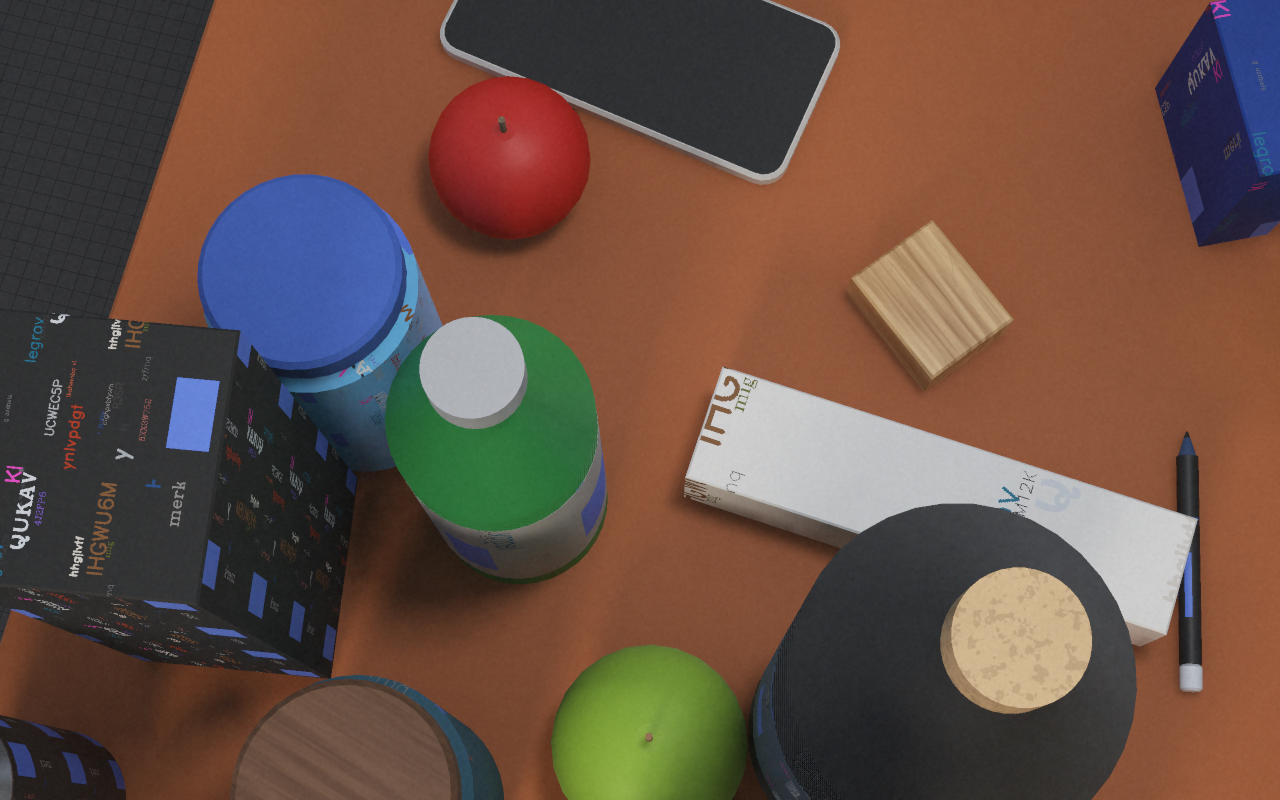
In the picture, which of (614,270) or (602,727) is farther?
(614,270)

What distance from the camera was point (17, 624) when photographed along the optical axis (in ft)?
2.34

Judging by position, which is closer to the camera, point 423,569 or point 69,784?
point 69,784

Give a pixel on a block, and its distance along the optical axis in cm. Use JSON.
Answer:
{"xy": [928, 305], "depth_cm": 71.6}

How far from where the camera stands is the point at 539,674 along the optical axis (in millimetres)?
706

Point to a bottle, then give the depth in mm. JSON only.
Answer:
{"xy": [501, 446], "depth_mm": 555}

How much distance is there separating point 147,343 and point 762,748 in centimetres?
24.3

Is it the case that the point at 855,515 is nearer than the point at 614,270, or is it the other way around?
the point at 855,515

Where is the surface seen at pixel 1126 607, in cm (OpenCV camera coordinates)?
(17.5, 7.5, 67.0)

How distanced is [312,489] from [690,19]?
259 millimetres

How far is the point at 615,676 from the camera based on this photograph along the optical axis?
0.65 m

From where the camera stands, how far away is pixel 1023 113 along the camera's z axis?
0.76 metres

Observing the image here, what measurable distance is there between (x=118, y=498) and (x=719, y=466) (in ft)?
0.81

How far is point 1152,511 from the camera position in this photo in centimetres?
67.8

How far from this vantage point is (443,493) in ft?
1.89

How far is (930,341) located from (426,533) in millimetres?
207

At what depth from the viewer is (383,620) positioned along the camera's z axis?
2.333 feet

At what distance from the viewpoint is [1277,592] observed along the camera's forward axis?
0.71m

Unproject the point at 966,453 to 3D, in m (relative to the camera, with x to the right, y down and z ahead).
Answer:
(0.120, 0.020, 0.684)
